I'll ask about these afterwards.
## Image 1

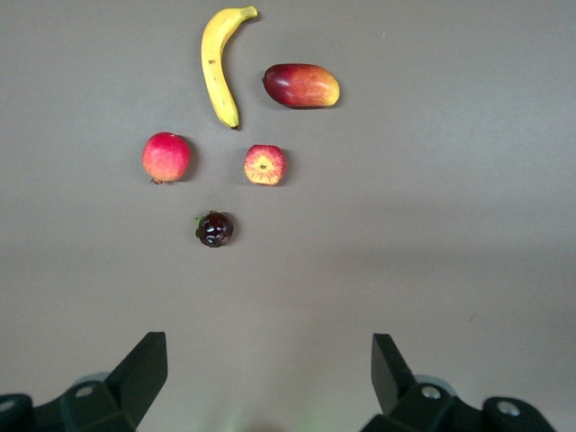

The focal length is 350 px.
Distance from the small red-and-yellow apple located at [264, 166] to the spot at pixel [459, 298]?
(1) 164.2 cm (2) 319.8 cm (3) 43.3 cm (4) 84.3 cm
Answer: 3
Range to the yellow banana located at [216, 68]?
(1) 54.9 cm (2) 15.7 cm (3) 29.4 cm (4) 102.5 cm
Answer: 1
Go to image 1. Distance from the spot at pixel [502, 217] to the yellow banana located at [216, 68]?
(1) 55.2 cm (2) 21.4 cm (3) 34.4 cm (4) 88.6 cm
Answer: 1
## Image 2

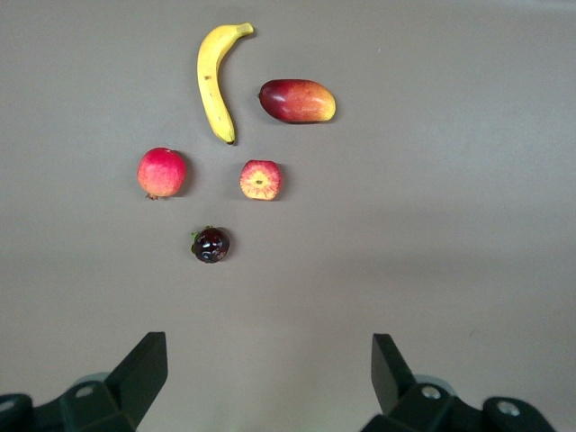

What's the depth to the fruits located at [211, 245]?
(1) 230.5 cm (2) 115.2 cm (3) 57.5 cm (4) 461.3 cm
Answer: 3
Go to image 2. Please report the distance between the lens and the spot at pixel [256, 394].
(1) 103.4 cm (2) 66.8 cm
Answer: 2
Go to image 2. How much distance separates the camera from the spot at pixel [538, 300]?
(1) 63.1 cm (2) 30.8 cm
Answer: 1
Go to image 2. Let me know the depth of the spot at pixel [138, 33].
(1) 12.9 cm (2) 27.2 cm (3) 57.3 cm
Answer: 3
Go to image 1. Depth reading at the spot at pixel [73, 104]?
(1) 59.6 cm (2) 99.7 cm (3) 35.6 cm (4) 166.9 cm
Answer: 1
